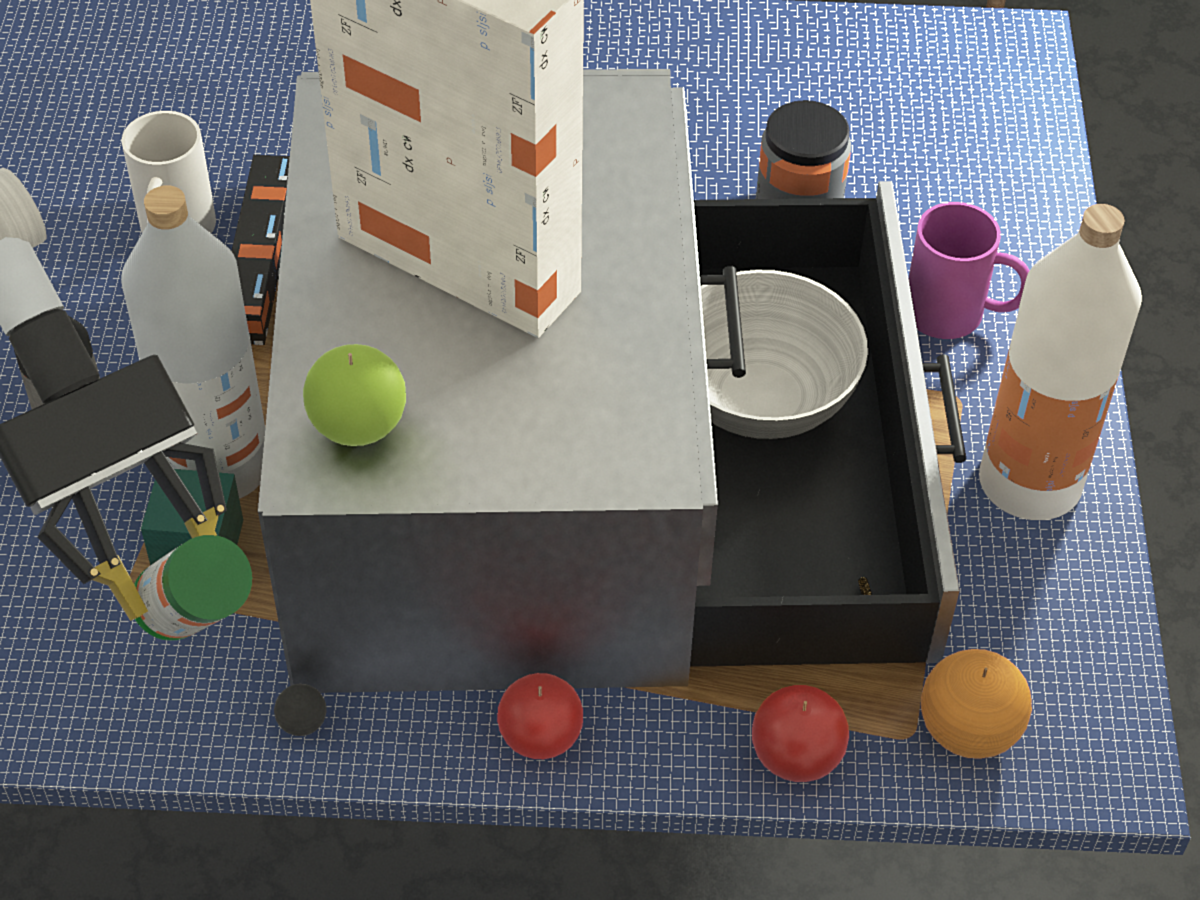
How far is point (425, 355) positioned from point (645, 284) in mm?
180

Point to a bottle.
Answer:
(1061, 371)

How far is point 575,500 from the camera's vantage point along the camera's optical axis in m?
1.491

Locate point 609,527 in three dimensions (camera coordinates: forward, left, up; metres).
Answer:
(1.502, -0.007, -0.055)

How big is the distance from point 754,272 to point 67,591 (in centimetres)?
63.7

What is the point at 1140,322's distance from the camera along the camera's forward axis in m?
3.065

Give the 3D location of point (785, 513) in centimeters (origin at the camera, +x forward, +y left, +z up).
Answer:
(176.2, -15.4, -5.3)

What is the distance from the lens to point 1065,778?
1620 millimetres

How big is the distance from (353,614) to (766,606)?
311mm

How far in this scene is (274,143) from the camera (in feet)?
6.720

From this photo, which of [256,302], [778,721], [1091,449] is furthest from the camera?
[256,302]

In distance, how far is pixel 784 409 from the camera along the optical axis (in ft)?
5.996

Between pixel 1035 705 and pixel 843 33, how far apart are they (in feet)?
2.641

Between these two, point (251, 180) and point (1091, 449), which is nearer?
point (1091, 449)

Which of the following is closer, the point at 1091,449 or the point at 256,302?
the point at 1091,449

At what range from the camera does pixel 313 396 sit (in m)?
1.481

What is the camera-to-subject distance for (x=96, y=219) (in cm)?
198.1

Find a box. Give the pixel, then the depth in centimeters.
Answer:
[261, 240], 191.1 centimeters

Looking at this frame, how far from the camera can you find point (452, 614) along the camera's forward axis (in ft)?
5.185
